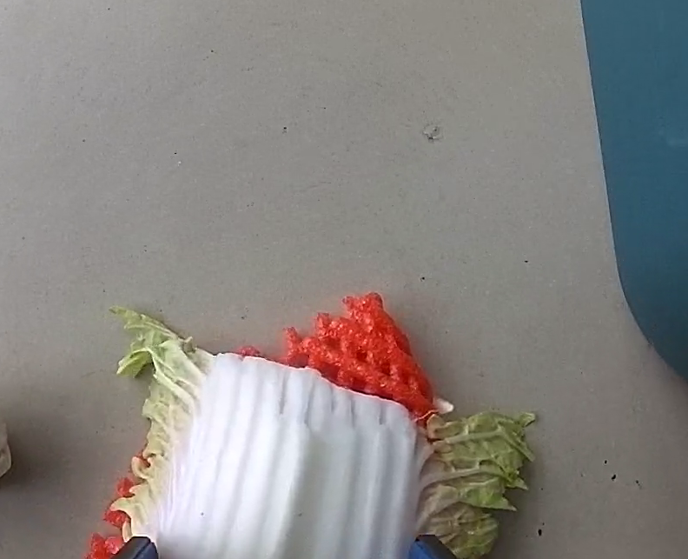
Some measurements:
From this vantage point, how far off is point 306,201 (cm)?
Approximately 19.8 cm.

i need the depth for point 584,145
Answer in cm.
Roughly 21.7 cm.

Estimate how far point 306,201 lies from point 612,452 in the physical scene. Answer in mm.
About 129 mm, straight-line.

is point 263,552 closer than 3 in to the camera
no

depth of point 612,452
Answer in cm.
About 20.0 cm.

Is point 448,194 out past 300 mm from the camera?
no

